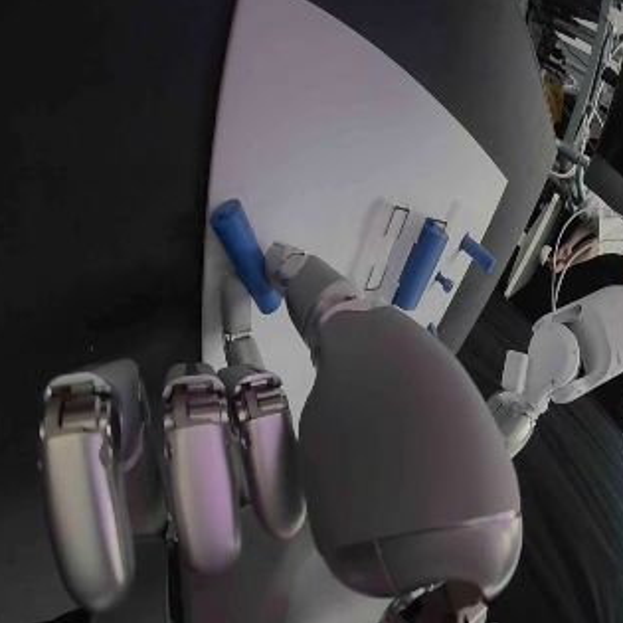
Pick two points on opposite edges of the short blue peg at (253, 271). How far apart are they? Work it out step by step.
Actual size ≈ 5.4 cm
Edge pixels: (220, 204), (274, 312)
Apparent size = √((274 - 220)² + (312 - 204)²) = 121 px
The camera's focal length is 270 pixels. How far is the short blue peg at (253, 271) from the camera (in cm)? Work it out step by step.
Distance from the camera = focal length × actual size / apparent size = 270 × 5.4 / 121 = 12.0 cm
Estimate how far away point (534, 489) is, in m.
0.96
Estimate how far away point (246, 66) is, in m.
0.08
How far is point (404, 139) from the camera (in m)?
0.15
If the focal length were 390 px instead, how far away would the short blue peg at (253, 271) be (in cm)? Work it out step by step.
Distance from the camera = focal length × actual size / apparent size = 390 × 5.4 / 121 = 17.4 cm
